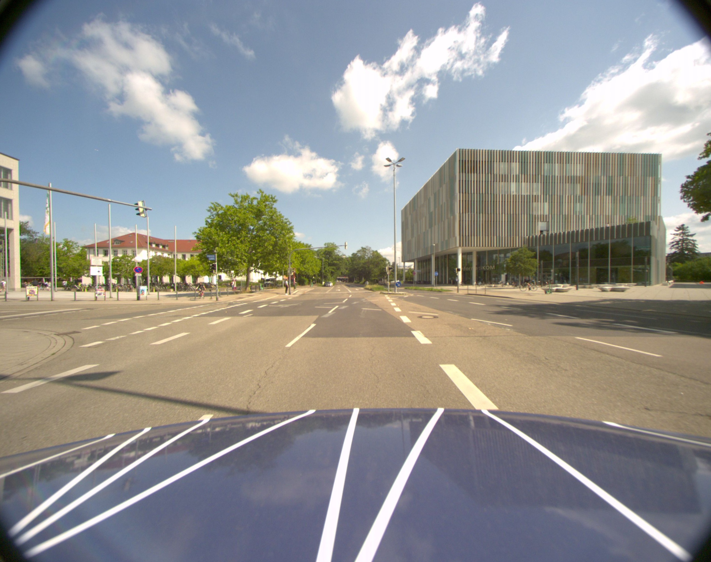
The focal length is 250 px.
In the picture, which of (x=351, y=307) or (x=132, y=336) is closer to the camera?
(x=132, y=336)

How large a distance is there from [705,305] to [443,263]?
55611mm

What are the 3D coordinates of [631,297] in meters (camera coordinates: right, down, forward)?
(20.53, 0.98, 18.67)

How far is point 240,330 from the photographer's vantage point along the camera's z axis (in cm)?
871

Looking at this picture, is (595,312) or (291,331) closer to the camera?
(291,331)

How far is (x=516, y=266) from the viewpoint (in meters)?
34.8

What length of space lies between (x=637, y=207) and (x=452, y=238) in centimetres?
4022

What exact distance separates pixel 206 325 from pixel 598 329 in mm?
13534

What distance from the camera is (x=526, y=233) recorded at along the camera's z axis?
51.5m

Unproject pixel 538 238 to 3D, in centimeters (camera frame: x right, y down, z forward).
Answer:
(3635, -904, 5006)

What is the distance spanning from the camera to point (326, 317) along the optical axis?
10965 mm

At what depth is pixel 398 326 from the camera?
854cm

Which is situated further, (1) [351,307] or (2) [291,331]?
(1) [351,307]

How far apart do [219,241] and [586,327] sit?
93.4 ft

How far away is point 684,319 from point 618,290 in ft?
57.6

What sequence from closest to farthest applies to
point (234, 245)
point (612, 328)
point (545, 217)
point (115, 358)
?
1. point (115, 358)
2. point (612, 328)
3. point (234, 245)
4. point (545, 217)

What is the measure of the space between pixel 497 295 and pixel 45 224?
40507 millimetres

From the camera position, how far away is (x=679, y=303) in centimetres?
1466

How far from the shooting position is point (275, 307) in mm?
15531

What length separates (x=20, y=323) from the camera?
1100 cm

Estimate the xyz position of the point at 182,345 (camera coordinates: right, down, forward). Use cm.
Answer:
(-481, 171, 690)

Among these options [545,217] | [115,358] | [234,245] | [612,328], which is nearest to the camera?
[115,358]

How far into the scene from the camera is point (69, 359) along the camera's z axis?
19.2 feet
